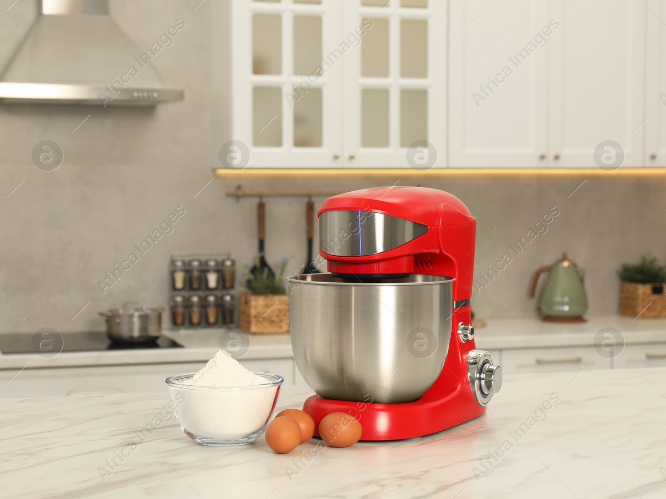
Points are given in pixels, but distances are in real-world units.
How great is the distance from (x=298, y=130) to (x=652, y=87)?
145 centimetres

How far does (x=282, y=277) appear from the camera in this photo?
2.84 m

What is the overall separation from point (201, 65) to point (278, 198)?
62 cm

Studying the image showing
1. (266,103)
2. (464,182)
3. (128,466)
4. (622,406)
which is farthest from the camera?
(464,182)

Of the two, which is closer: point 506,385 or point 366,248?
point 366,248

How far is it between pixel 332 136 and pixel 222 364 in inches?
68.9

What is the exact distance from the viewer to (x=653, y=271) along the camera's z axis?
309 centimetres

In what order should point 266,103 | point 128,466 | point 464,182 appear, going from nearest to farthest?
point 128,466 < point 266,103 < point 464,182

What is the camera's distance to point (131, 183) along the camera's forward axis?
280 centimetres

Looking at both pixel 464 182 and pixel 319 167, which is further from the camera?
pixel 464 182

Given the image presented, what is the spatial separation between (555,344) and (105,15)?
6.90 feet

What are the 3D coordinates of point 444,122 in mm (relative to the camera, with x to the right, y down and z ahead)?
(424, -483, 2680)

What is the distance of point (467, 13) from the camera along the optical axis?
2.68 m

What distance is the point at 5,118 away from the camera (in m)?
2.67

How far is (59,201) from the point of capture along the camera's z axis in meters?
2.73

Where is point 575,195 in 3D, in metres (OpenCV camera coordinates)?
(1.10, -0.24, 3.20)

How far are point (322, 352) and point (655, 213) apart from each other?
2770mm

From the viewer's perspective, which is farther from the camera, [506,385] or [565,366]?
[565,366]

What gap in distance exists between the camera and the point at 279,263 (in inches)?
116

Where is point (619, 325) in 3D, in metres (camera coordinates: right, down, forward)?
(1.17, 0.31, 2.87)

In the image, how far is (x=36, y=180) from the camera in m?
2.71

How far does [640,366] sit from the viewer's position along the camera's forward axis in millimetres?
2675

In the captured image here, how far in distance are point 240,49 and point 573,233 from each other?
1.71 metres
